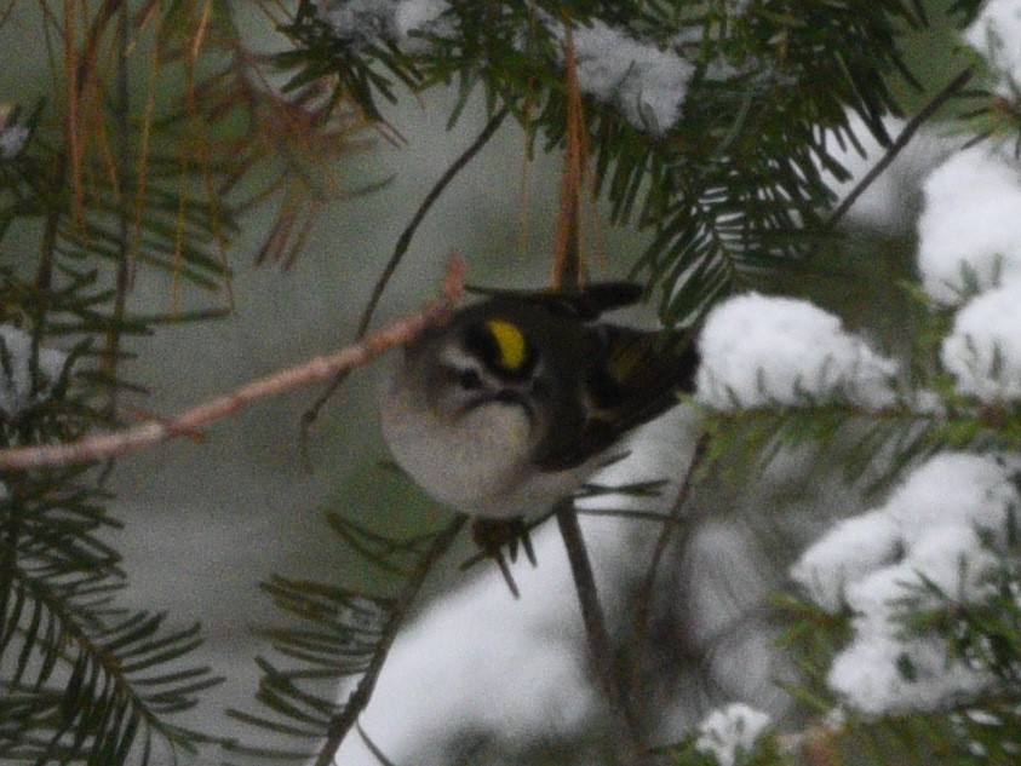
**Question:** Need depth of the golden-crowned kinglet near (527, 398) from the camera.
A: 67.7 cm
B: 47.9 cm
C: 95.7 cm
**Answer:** B: 47.9 cm

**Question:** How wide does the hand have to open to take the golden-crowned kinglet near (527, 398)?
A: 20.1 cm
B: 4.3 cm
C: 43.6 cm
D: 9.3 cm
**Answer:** B: 4.3 cm

